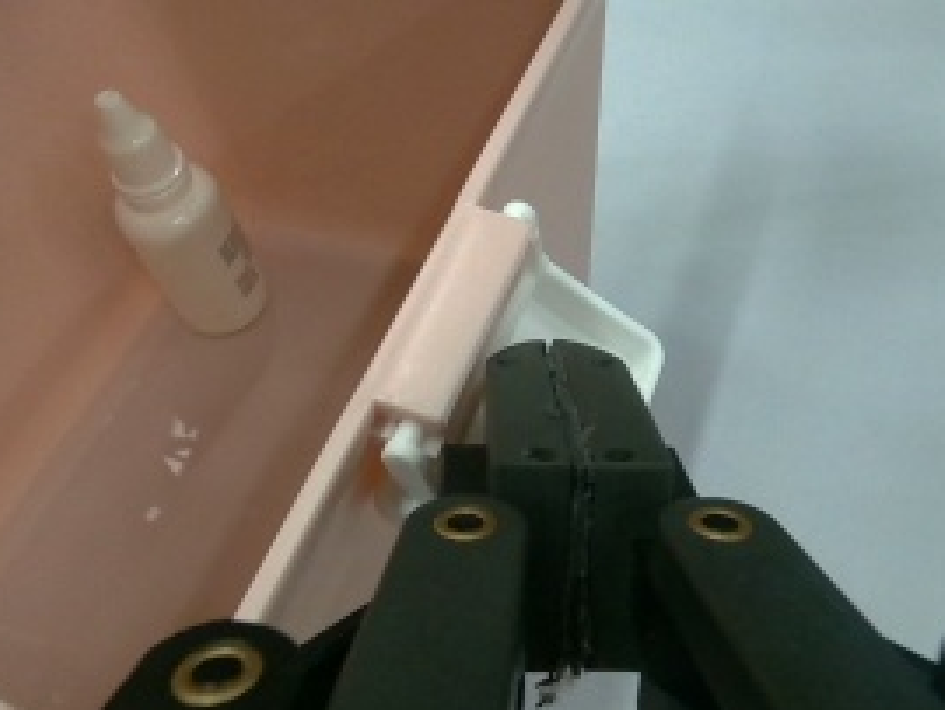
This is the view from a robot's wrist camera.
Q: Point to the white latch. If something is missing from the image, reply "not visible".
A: (582, 330)
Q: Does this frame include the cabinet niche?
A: no
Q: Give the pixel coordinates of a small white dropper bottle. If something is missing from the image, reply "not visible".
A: (176, 215)
